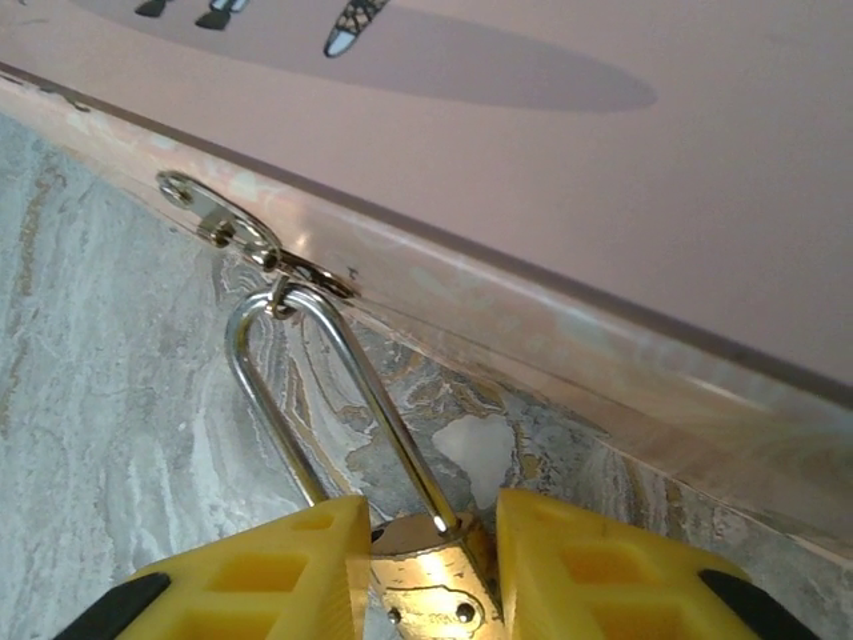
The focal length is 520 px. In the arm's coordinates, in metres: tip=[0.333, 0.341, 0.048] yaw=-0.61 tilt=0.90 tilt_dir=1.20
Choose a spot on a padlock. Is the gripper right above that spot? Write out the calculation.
Padlock: at (427, 598)
Going straight down, the gripper lands at: (440, 519)
Offset right in the image ~ -0.004 m
Offset up in the image ~ -0.013 m
Image right, in the arm's axes = (cos(yaw), sin(yaw)) = (cos(-0.61), sin(-0.61)) = (0.820, -0.573)
Image up, in the arm's axes = (-sin(yaw), cos(yaw)) = (0.573, 0.820)
Move = offset right * image right + offset up * image up = -0.004 * (0.820, -0.573) + (-0.013) * (0.573, 0.820) = (-0.011, -0.008) m
Goal = tip + move = (0.333, 0.341) + (-0.011, -0.008) = (0.322, 0.333) m
Distance to move = sqrt((-0.011)**2 + (-0.008)**2) = 0.014 m
Lined up (within 0.02 m)? 0.014 < 0.02, so yes
